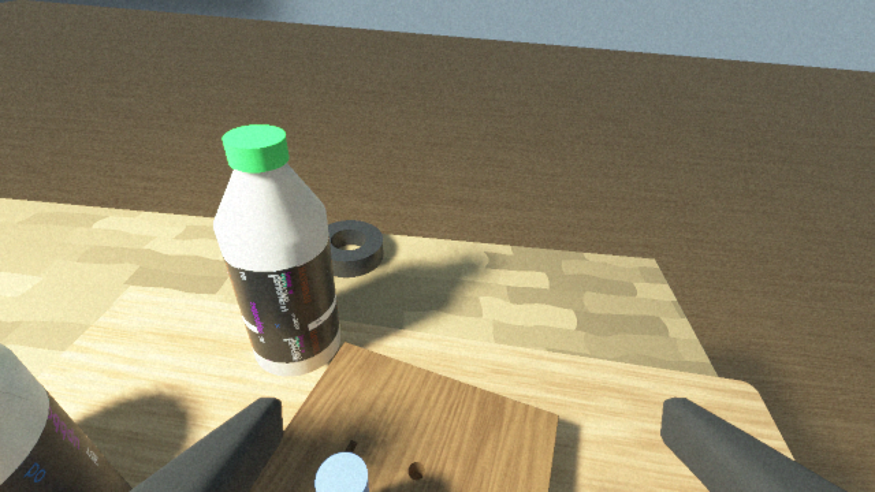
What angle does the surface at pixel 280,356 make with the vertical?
0 degrees
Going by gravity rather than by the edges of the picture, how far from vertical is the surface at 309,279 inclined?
0 degrees
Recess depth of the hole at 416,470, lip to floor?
1.2cm
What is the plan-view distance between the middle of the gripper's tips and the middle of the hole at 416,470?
4.5cm
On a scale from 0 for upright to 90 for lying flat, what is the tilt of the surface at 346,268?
1 degree
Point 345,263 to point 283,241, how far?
13.9cm
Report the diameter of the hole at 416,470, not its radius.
0.9cm
